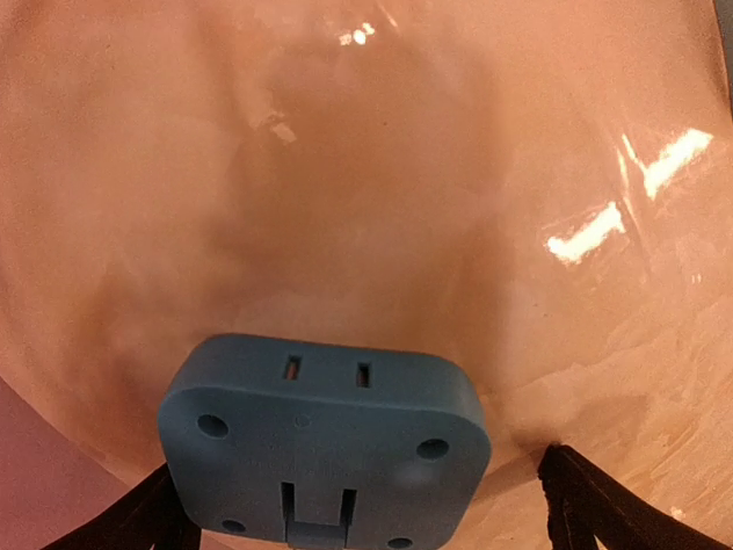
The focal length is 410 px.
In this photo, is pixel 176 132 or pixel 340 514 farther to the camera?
pixel 340 514

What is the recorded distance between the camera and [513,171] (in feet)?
0.211

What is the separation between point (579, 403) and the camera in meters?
0.086

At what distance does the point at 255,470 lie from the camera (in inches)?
2.80

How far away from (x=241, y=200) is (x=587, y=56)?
6.4cm

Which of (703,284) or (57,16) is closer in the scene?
(57,16)

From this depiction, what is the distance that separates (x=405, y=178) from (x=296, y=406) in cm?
4.1

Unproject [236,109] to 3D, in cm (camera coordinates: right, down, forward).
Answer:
(-2.1, -2.7, 6.0)

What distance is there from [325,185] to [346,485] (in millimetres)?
56

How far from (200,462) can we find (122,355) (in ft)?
0.103

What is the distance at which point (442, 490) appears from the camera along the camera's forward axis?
74mm

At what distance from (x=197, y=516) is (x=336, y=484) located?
1.50 inches

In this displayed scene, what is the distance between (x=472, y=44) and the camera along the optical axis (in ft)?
0.183

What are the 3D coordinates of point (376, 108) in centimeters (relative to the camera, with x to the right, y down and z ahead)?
(0.2, -2.6, 6.1)

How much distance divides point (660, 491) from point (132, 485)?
18.2cm

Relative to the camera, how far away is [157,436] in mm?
92

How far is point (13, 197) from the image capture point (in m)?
0.065

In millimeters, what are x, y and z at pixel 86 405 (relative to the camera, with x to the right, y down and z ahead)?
(-76, 35, 89)

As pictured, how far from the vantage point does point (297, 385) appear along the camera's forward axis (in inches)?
2.63

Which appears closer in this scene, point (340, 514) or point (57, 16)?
point (57, 16)

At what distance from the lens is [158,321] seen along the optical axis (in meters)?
0.077
